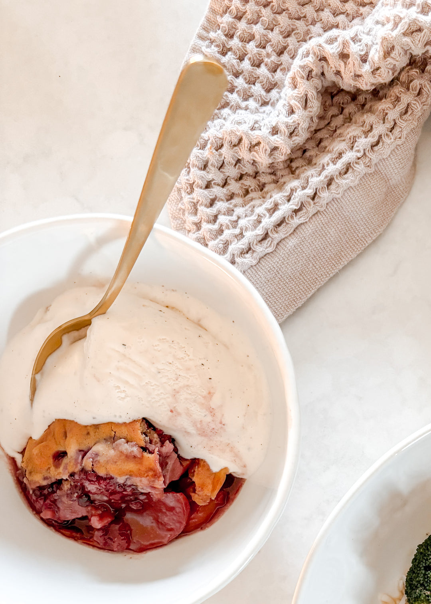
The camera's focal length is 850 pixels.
Could you estimate how far the gold spoon is from the camera?
Answer: around 353mm
